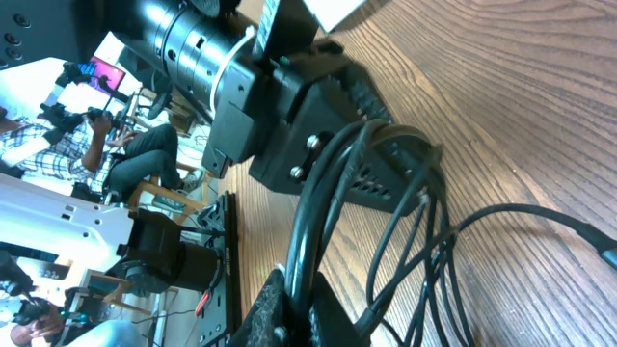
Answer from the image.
What depth would a depth sensor at the camera report for point (109, 230)?
around 0.352 meters
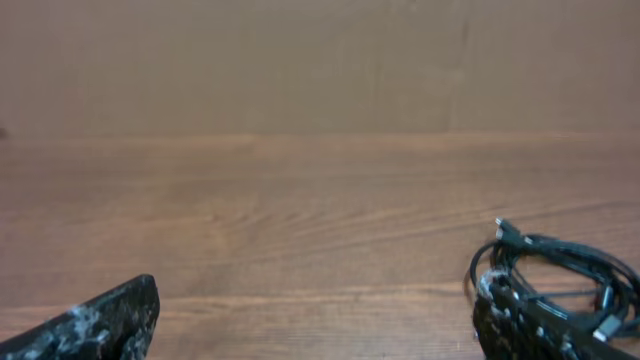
What depth would a depth sensor at the camera report for point (548, 37)?
around 0.569 meters
